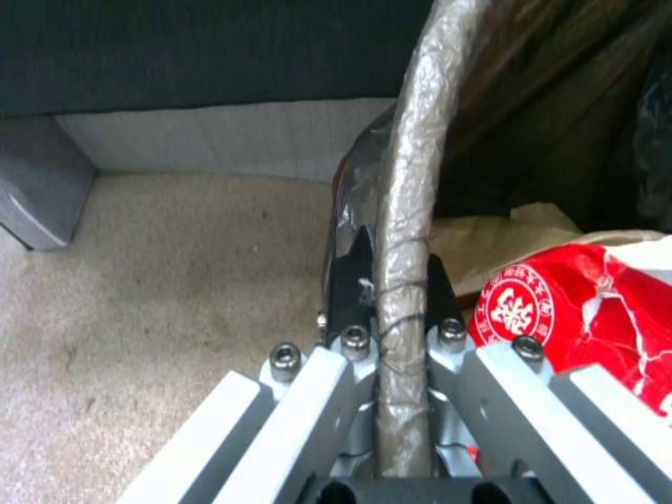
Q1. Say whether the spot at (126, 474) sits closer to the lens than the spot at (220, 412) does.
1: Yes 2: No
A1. 2

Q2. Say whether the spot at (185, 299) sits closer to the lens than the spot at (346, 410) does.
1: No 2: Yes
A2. 1

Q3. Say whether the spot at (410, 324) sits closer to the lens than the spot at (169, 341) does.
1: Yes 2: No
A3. 1

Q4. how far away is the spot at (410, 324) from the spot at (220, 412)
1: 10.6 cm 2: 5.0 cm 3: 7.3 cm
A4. 2

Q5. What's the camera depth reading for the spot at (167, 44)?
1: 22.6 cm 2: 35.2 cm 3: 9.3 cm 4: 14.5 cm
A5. 1

